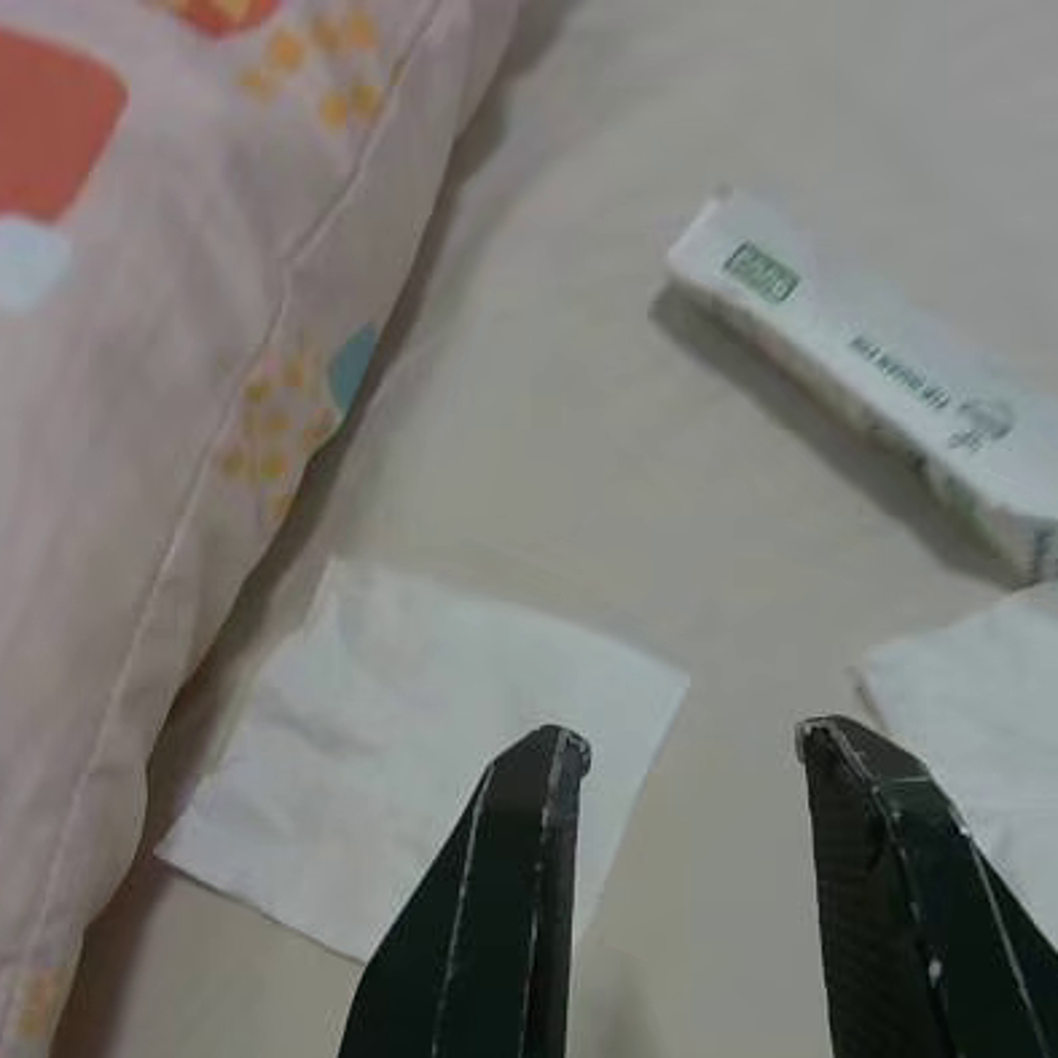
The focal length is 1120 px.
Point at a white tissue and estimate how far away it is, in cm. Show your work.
Location: (374, 718)
Opposite edges: (345, 951), (499, 605)
Span in pixels = sqrt((499 - 345)**2 + (951 - 605)**2) = 379 px
True span ~ 9.5 cm
Distance from the camera = focal length * true span / span in pixels = 1120 * 9.5 / 379 = 28.1 cm
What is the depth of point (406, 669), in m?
0.289
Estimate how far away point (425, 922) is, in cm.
7.8
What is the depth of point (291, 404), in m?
0.282
